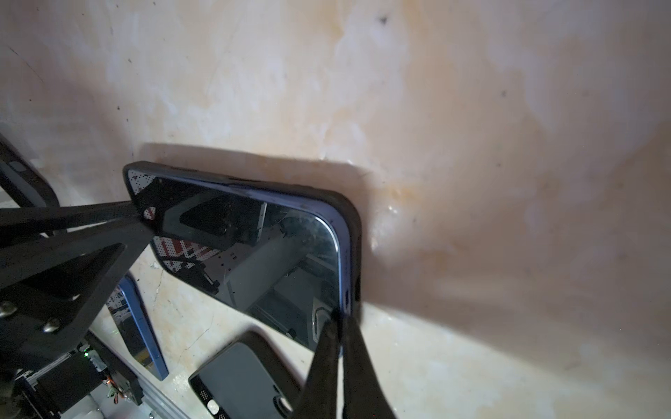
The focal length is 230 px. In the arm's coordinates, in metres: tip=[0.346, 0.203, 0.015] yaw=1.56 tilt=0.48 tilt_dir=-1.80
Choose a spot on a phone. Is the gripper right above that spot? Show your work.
Phone: pixel (262, 243)
Spot straight below the gripper: (351, 312)
Error right in the image ≈ -0.038 m
Error up in the image ≈ 0.030 m
Image right, in the arm's axes = (cos(yaw), sin(yaw)) = (cos(1.56), sin(1.56)) = (0.011, 1.000)
Image up, in the arm's axes = (-sin(yaw), cos(yaw)) = (-1.000, 0.011)
Move = error right × image right + error up × image up = -0.038 × (0.011, 1.000) + 0.030 × (-1.000, 0.011) = (-0.030, -0.038) m
Target = tip + move = (0.346, 0.203) + (-0.030, -0.038) = (0.316, 0.165) m
Length of the move = √((-0.030)² + (-0.038)²) = 0.048 m
Lined up (within 0.02 m)? 0.048 ≥ 0.02, so no
